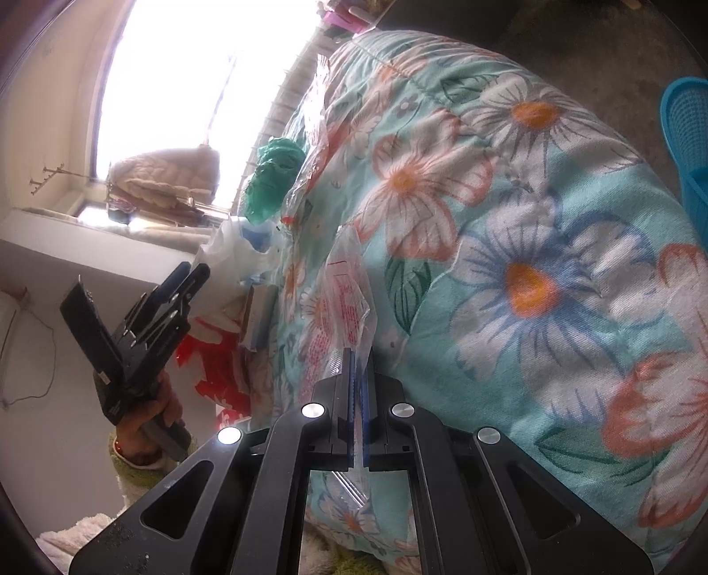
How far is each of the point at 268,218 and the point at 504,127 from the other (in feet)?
0.827

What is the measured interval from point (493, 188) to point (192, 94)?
8.416 ft

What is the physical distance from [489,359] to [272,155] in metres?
0.298

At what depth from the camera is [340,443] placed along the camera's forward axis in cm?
7.3

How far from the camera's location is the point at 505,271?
8.5 centimetres

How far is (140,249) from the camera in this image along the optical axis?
1.187 m

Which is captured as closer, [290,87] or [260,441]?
[260,441]

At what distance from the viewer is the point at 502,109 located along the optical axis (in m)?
0.088

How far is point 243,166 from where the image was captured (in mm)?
2116

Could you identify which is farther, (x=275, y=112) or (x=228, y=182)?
(x=228, y=182)

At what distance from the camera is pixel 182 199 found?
5.307ft

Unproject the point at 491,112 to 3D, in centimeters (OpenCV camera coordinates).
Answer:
(5.8, -8.0, 9.3)

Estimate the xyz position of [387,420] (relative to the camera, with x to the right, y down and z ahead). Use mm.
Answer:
(8, 42, 82)

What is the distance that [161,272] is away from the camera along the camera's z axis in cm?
119.3

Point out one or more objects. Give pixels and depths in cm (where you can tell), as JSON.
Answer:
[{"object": "floral bed quilt", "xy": [509, 186], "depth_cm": 8.5}, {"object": "clear printed plastic bag", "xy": [341, 305]}]

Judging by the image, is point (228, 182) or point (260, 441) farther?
point (228, 182)

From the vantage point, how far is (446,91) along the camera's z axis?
116mm

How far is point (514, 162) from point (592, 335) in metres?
0.068
